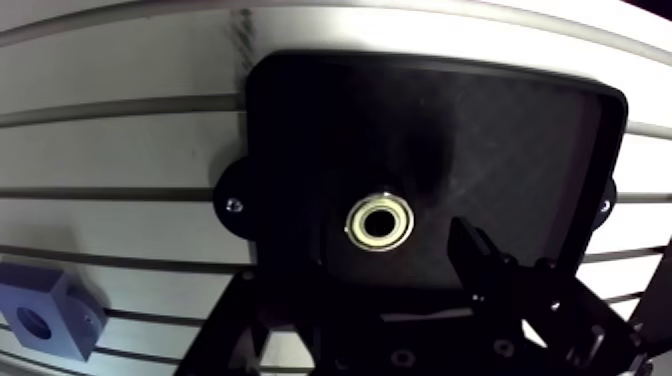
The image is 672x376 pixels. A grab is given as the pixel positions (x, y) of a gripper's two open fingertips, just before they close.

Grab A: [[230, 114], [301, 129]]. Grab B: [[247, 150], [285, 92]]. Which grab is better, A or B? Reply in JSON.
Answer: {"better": "A", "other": "too_narrow"}

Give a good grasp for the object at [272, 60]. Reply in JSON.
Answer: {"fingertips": [[445, 89], [450, 34]]}

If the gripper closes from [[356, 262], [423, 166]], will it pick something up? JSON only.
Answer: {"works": true}

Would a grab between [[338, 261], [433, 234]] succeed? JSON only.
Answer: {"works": false, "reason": "slips"}

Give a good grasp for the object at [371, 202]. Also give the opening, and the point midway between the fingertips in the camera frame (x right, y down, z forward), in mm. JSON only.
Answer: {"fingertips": [[326, 225], [428, 200]], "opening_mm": 55, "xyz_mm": [29, 11, 198]}

